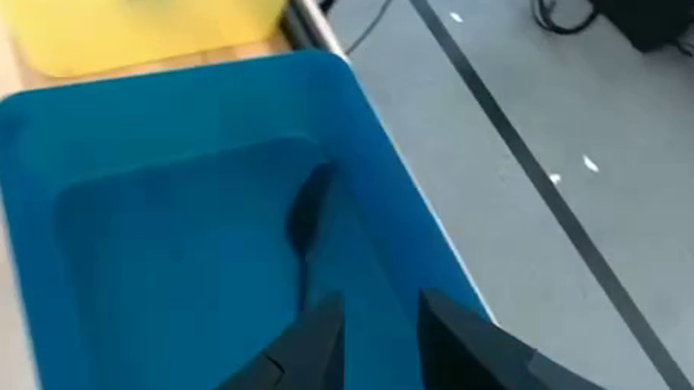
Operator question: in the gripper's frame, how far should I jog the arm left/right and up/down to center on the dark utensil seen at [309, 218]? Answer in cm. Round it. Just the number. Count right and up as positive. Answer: (-3, -5)
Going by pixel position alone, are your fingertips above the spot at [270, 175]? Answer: no
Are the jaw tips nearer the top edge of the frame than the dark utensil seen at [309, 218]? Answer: no
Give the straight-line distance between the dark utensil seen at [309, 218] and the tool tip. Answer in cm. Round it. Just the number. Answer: 20
